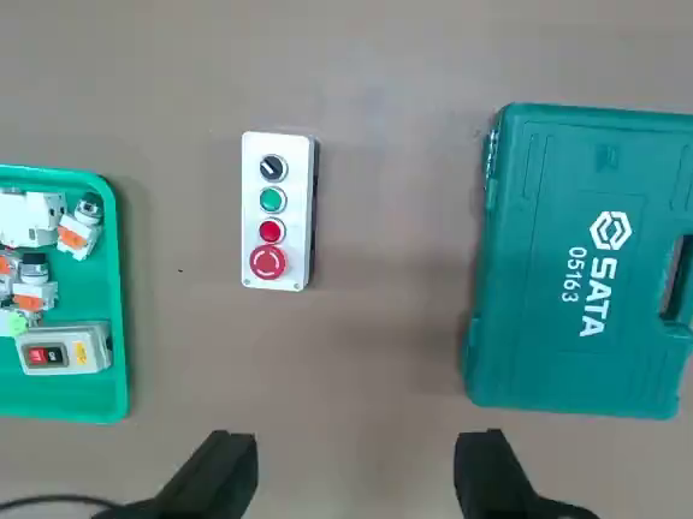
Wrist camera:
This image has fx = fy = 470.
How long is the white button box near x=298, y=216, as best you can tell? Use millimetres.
Approximately 167 millimetres.
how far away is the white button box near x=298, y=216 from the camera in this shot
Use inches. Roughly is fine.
20 inches from the camera.
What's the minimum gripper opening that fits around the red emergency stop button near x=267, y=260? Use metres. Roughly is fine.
That'd be about 0.04 metres.
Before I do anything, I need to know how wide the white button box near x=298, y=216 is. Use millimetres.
Close to 79 millimetres.
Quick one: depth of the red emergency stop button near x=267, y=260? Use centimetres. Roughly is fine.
51 centimetres, roughly.
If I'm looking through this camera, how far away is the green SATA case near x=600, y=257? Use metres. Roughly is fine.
I'd estimate 0.50 metres.
